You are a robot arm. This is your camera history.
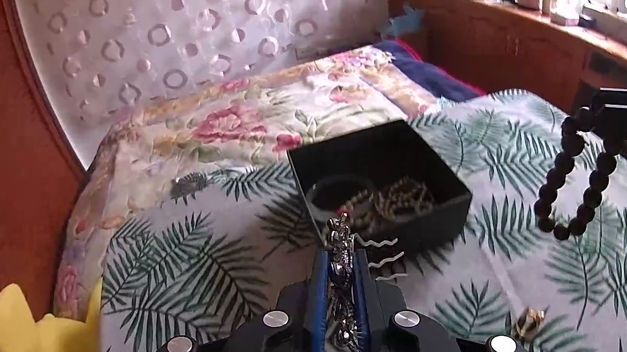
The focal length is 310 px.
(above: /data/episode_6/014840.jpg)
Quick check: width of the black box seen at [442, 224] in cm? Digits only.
13.3
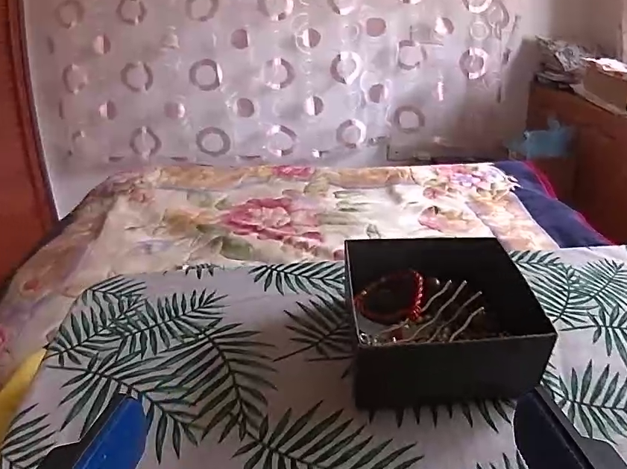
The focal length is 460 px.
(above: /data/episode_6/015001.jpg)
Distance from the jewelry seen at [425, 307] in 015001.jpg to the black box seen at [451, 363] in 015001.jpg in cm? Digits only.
6.8
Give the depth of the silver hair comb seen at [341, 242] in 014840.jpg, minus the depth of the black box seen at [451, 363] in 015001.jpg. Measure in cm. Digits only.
-13.4
